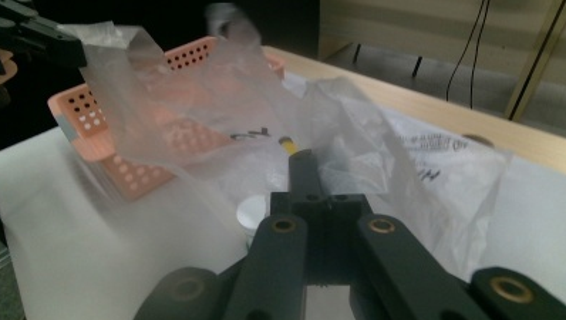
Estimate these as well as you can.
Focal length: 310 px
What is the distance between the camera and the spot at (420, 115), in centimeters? 48.9
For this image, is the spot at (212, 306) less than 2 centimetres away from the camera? No.
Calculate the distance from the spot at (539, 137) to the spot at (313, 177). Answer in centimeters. 47.9
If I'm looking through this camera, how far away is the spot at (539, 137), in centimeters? 42.2
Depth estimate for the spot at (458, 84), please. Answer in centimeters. 166.3
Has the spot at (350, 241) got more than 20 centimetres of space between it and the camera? No.
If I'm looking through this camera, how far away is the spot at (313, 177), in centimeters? 9.4
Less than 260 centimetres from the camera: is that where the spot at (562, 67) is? Yes.
